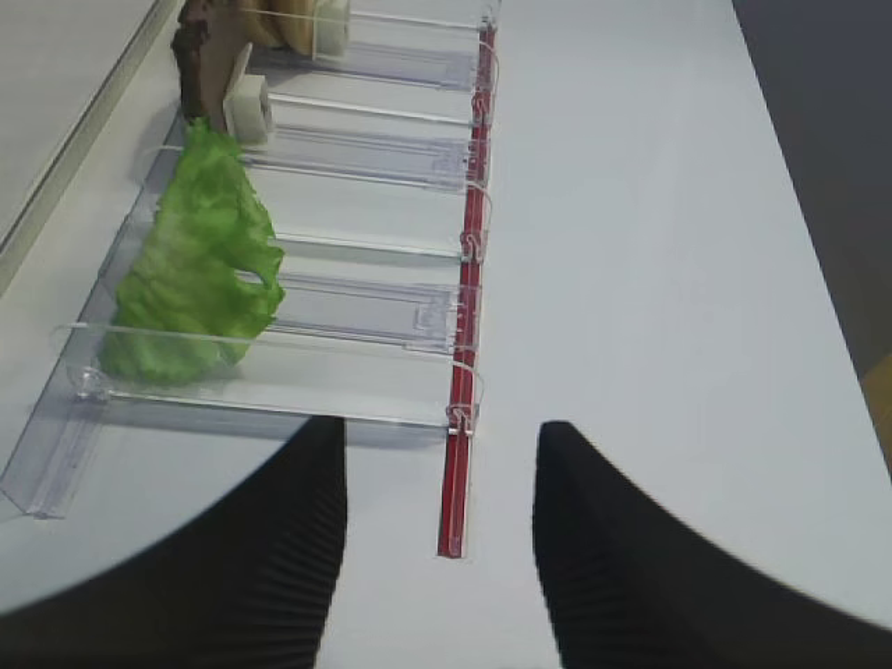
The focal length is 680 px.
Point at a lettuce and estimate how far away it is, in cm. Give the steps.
Pixel: (197, 279)
Edges: (143, 241), (281, 301)
Apparent size = √((281 - 143)² + (301 - 241)²) = 150 px
Actual size ≈ 6.4 cm
Distance from the camera = focal length × actual size / apparent size = 680 × 6.4 / 150 = 29.0 cm
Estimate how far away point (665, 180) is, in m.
0.431
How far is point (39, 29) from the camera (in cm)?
46.0
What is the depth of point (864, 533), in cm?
30.3
